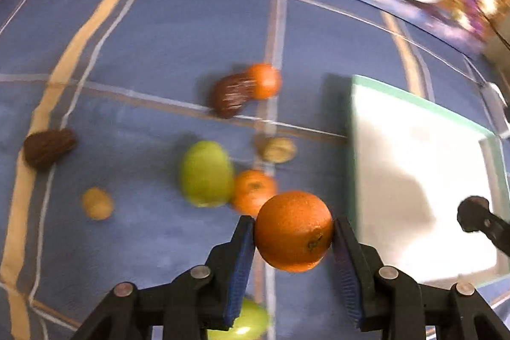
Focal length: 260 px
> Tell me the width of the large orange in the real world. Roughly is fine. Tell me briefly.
3 cm or so.
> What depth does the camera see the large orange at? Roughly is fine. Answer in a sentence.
That's 10 cm.
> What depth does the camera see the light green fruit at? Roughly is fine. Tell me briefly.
Around 14 cm.
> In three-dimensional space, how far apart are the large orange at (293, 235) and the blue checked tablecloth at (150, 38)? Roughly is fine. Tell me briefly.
roughly 25 cm
